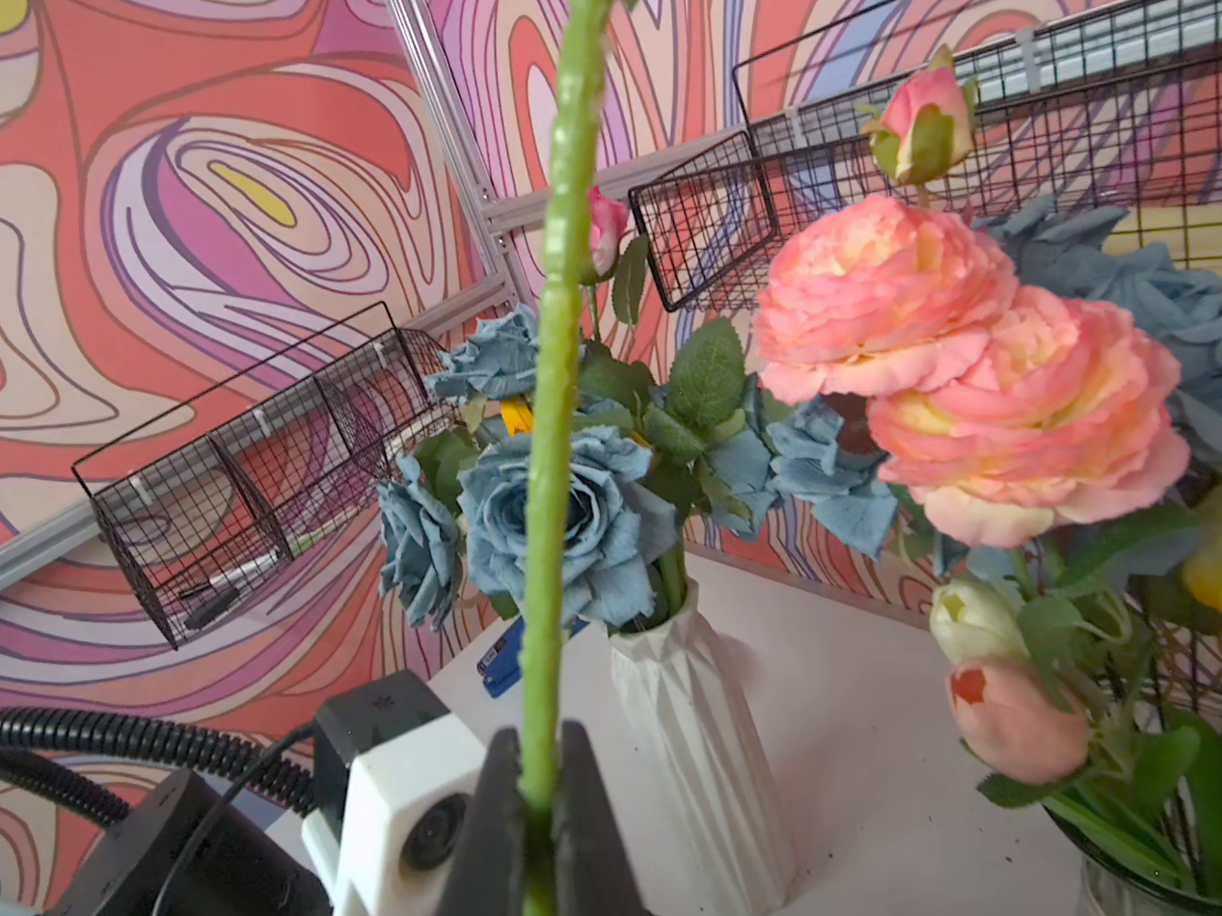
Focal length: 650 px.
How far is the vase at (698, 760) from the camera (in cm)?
43.5
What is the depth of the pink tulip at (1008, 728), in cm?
21.2
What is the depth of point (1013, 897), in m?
0.417
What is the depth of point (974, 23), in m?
0.431
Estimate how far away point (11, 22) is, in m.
0.592
